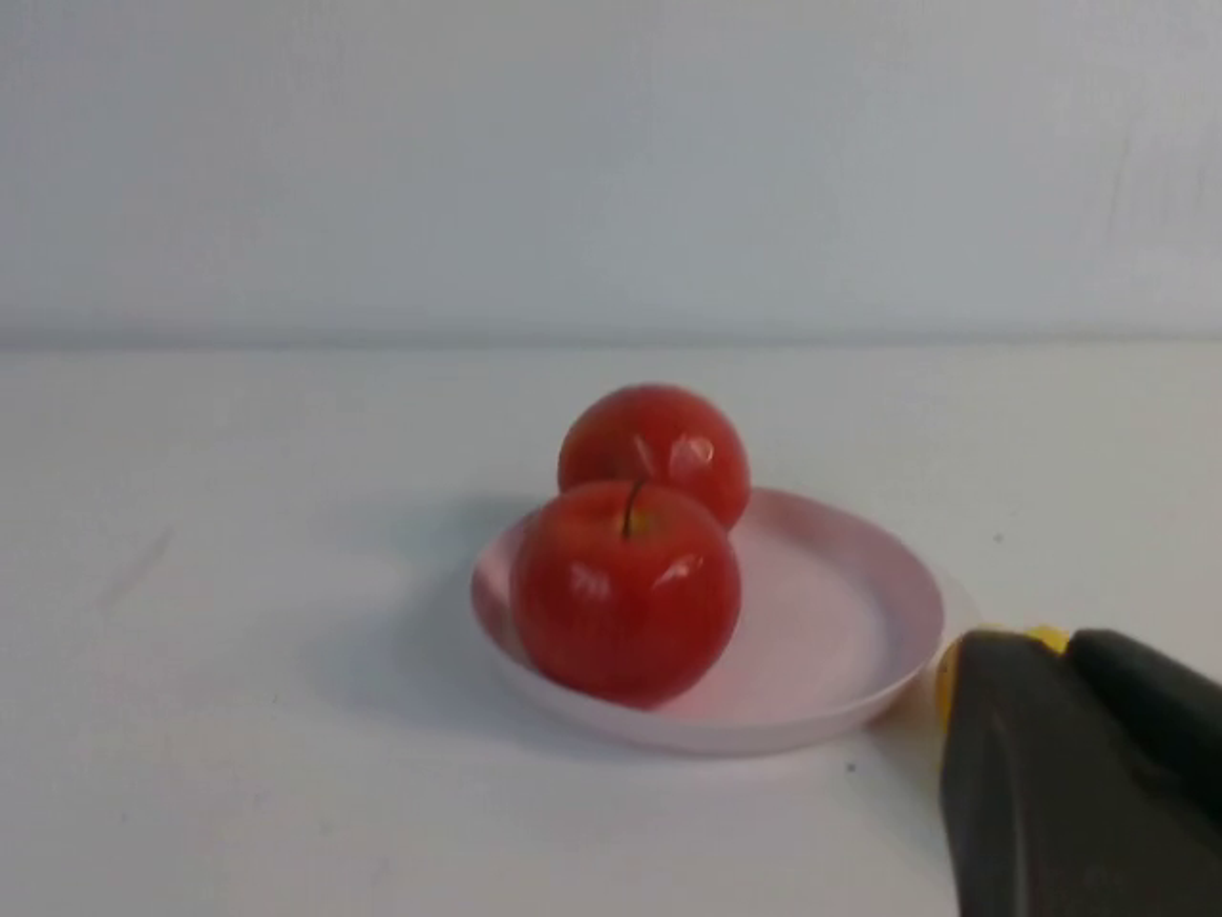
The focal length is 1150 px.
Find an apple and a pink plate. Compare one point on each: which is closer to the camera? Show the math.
Apple: at (625, 591), depth ~ 37.0 cm
Pink plate: at (842, 606), depth ~ 46.7 cm
Compare the depths: 37.0 < 46.7
Closer: apple
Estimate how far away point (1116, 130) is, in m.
0.690
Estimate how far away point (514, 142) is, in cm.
68.1
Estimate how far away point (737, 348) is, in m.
0.754
